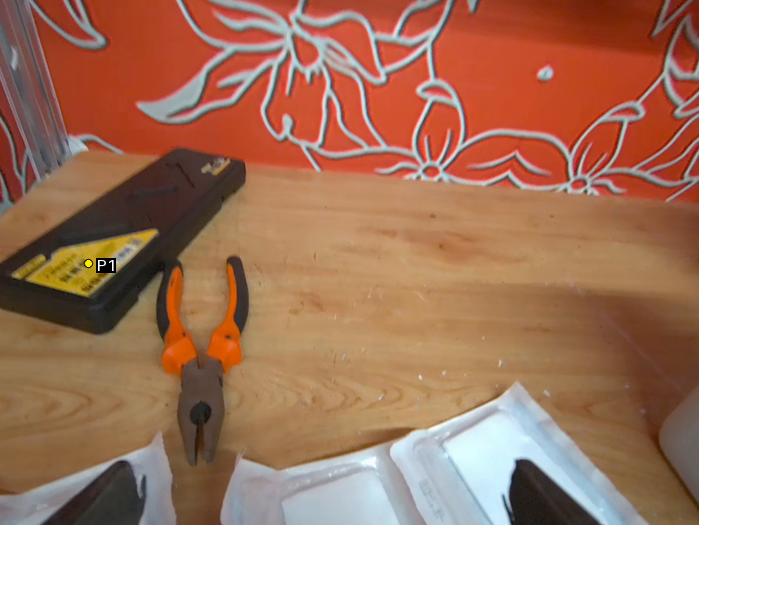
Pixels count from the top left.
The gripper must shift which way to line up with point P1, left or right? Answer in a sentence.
Point P1 is positioned to the gripper's left.
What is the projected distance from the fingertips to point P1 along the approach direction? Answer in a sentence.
The forward offset of point P1 from the gripper's fingertips along the approach axis is 17.4 centimeters.
